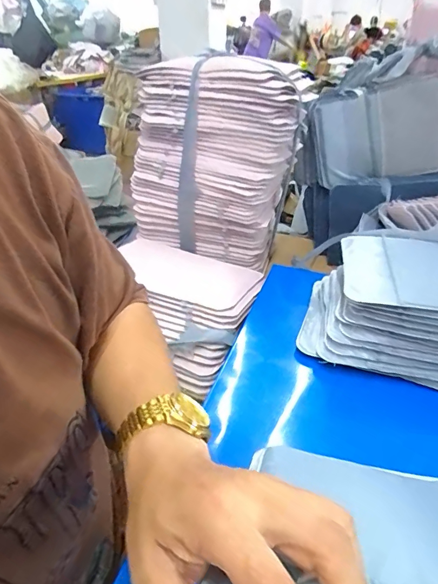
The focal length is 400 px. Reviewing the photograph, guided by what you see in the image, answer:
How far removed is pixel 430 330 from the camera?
54.3 centimetres

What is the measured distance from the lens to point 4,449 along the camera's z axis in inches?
9.06

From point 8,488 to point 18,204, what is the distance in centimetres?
17.0

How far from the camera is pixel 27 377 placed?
0.24 metres

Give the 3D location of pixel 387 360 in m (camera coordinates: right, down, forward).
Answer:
(0.241, 0.098, 0.569)

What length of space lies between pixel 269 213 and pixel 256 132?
232 millimetres

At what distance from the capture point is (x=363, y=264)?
635 millimetres

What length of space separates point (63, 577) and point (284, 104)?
2.551 ft

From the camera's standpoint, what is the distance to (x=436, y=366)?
1.823ft

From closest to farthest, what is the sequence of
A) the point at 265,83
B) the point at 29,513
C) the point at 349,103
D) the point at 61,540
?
the point at 29,513, the point at 61,540, the point at 265,83, the point at 349,103

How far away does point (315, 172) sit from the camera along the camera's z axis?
113.7cm

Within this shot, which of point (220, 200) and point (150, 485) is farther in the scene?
point (220, 200)

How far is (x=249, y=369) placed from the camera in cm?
59.0

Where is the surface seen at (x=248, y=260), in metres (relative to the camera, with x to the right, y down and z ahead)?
(0.070, -0.074, 0.951)

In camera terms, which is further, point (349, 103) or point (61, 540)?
point (349, 103)

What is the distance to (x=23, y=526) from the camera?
25.8cm

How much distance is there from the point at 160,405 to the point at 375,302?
36.9cm

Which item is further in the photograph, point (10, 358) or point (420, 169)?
point (420, 169)

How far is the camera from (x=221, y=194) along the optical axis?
85.1cm

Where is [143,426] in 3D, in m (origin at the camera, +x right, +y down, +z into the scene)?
(-0.053, 0.093, 0.277)

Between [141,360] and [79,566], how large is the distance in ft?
0.56

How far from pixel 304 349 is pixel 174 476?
1.359ft

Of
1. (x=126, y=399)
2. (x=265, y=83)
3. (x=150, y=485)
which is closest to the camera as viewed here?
(x=150, y=485)
